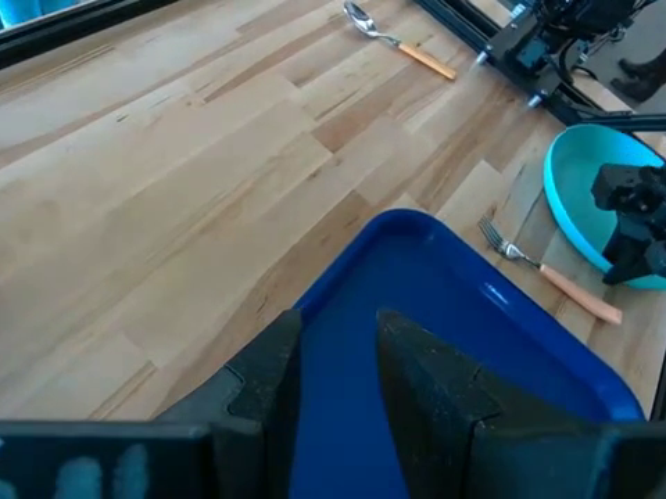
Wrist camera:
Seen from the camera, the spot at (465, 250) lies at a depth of 19.6 in.
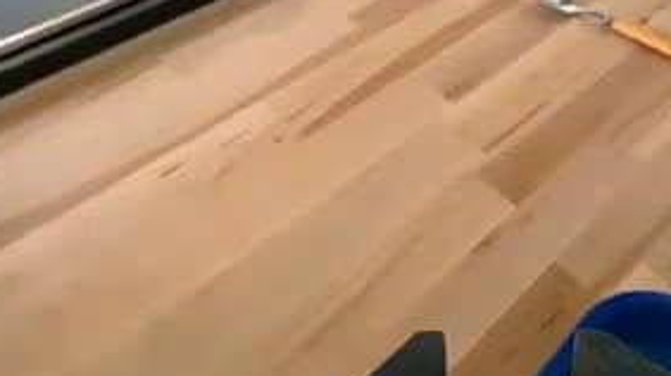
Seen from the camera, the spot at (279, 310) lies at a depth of 17.7 in.
